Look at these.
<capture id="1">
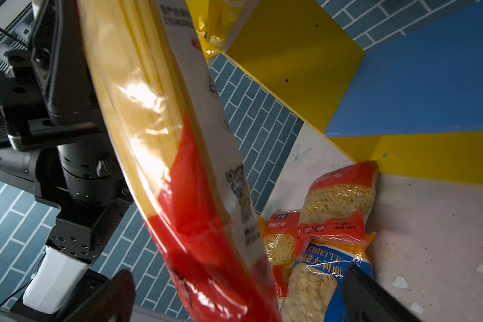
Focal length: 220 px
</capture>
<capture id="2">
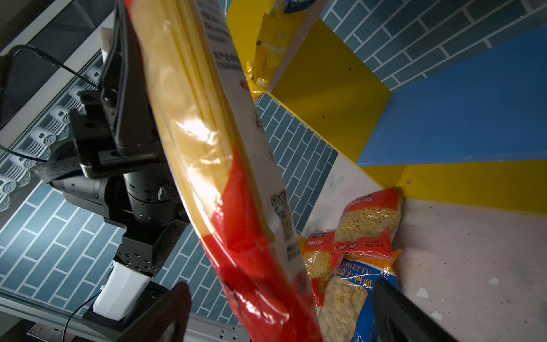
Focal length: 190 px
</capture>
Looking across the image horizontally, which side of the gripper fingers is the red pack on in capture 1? right
